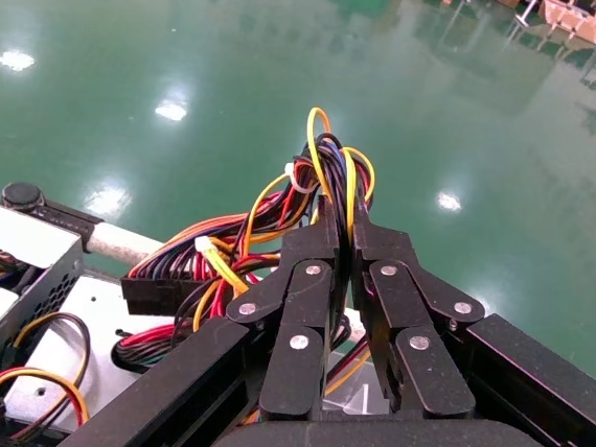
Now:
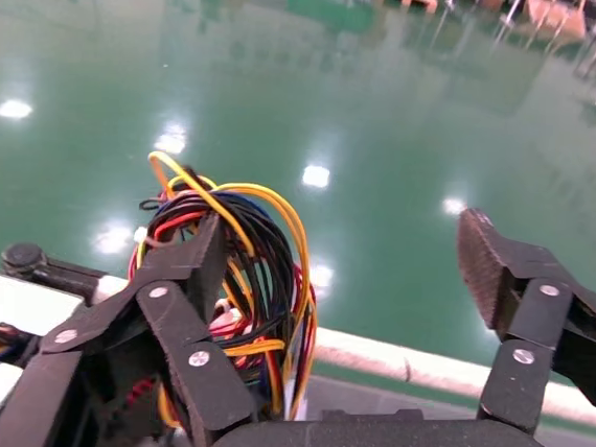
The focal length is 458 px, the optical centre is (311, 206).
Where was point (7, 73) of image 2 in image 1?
[13, 22]
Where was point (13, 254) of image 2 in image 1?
[12, 191]
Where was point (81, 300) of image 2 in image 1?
[78, 237]
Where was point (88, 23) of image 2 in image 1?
out of view
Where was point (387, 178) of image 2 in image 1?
[385, 165]
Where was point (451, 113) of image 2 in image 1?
[455, 107]
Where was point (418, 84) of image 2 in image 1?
[426, 75]
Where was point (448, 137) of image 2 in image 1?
[449, 131]
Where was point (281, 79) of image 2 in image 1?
[289, 56]
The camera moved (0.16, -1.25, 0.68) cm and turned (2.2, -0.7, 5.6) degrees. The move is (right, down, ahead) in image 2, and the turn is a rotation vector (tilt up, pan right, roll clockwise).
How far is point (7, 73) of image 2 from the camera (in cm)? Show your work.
In image 1: (13, 22)
Lens distortion: small
Corrected for the turn = (13, 22) rotated by (-2.2, 0.7, -5.6) degrees = (9, 72)
Parallax in x = 9 − 7 = 2 px, too small to triangulate
Depth by eye ≈ 219.5 cm
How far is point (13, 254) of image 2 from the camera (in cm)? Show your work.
In image 1: (12, 191)
Lens distortion: small
Corrected for the turn = (12, 191) rotated by (-2.2, 0.7, -5.6) degrees = (21, 237)
Parallax in y = 237 − 254 = -17 px
Pixels from centre = 237 − 206 = 31 px
Depth = (focal length × move down − pixels from centre × move ahead) ÷ parallax = (458 × (-1.25) − 31 × 0.68) ÷ (-17) = (-572.5 − 21.08) ÷ (-17) = -593.58 ÷ (-17) = 34.9 cm
